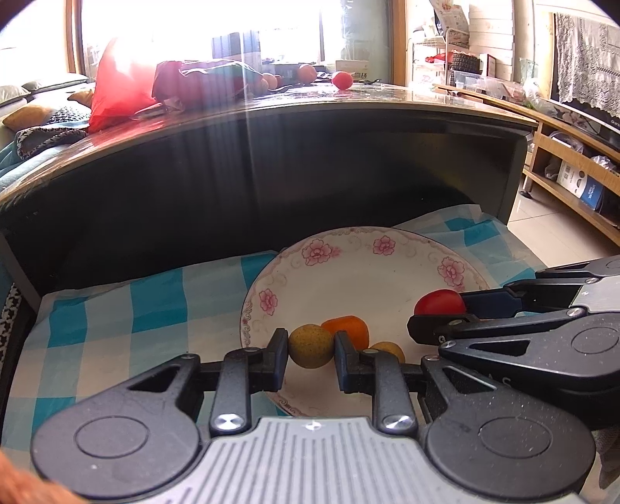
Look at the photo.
Question: Farther one, pixel x=192, y=206 or the red bag located at x=116, y=89?
Answer: The red bag located at x=116, y=89.

Question: Tell me if the blue checked cloth located at x=116, y=321 is farther away than the red tomato located at x=342, y=80.
Answer: No.

Question: Distance of the yellow-green round fruit located at x=310, y=346 from the lens? Roughly is fine. Don't use digits.
Answer: Fourteen centimetres.

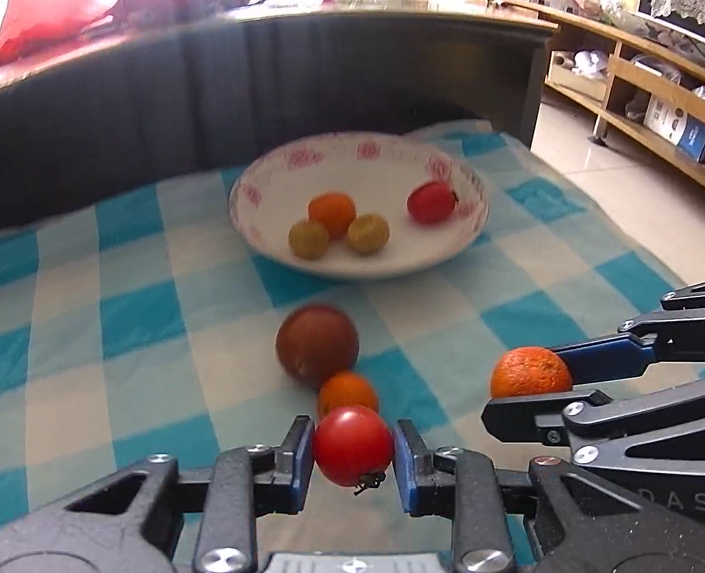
Question: Farther one, the red tomato located at x=353, y=444 or the white flowered bowl located at x=460, y=245?
Answer: The white flowered bowl.

Question: Tell me if pixel x=374, y=99 is farther away than the dark red fruit located at x=317, y=344.
Answer: Yes.

Question: Distance of pixel x=93, y=464 from the lens? Roughly is fine. Don't use digits.
Answer: Nineteen centimetres.

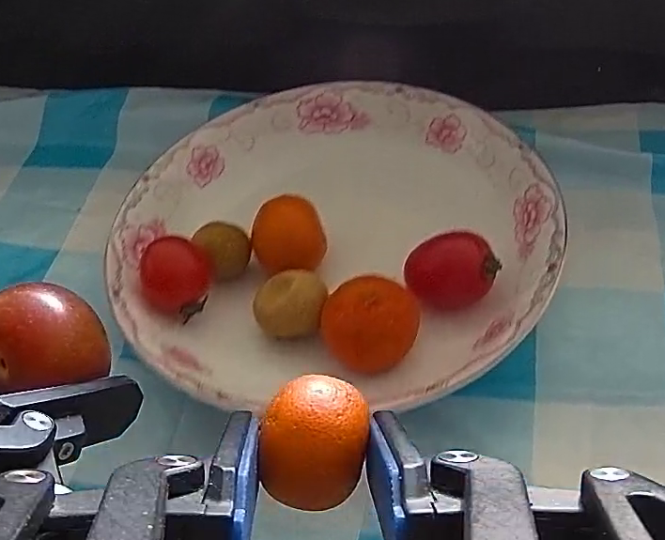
Question: Farther one, pixel x=283, y=104 or the small orange located at x=314, y=438?
Answer: Pixel x=283, y=104.

Question: Tell me if pixel x=440, y=338 is farther away than pixel x=131, y=501.
Answer: Yes.

Question: Distance of pixel x=276, y=63 from the lens? Roughly is fine. Don't use digits.
Answer: Thirty-six centimetres.

